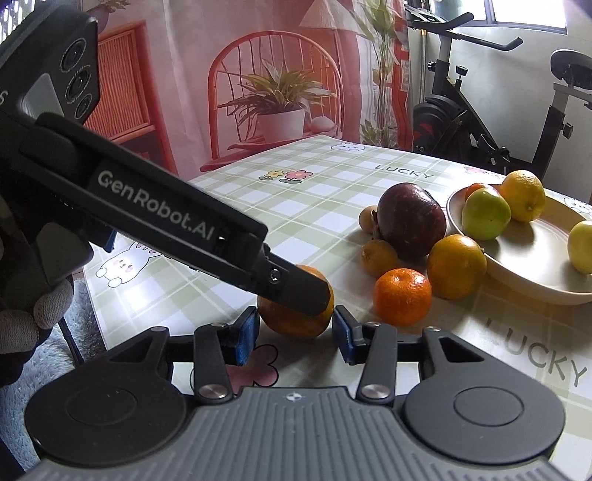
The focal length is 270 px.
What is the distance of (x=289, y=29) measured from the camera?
1.961 ft

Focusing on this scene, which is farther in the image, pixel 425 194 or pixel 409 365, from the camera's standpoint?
pixel 425 194

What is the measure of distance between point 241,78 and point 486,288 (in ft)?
2.288

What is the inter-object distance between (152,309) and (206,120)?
1.882 ft

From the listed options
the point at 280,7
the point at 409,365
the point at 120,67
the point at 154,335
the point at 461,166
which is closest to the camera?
the point at 154,335

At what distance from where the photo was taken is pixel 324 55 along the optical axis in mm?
675

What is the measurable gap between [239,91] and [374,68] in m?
0.529

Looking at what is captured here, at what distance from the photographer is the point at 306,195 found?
34.1 cm

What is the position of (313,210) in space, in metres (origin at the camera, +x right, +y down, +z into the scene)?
(0.021, -0.037, 0.301)

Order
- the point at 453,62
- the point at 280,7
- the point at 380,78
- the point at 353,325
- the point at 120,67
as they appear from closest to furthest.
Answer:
the point at 353,325, the point at 120,67, the point at 280,7, the point at 380,78, the point at 453,62

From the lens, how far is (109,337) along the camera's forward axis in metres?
0.170

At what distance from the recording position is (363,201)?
30.8 cm

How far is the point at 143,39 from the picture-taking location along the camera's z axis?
441 millimetres

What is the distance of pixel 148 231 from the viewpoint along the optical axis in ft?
0.206

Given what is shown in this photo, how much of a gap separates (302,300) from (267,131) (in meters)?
0.672

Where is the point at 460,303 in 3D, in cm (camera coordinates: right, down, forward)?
(11.4, 4.0, 16.1)

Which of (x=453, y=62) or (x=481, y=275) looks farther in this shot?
(x=453, y=62)

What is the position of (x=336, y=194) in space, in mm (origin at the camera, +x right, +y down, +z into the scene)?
(52, -60, 330)

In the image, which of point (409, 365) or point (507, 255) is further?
point (507, 255)

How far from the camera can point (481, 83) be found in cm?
94.5

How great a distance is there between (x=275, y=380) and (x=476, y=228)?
197 millimetres

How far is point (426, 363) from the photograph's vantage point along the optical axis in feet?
0.234

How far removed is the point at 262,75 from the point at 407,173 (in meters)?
0.497
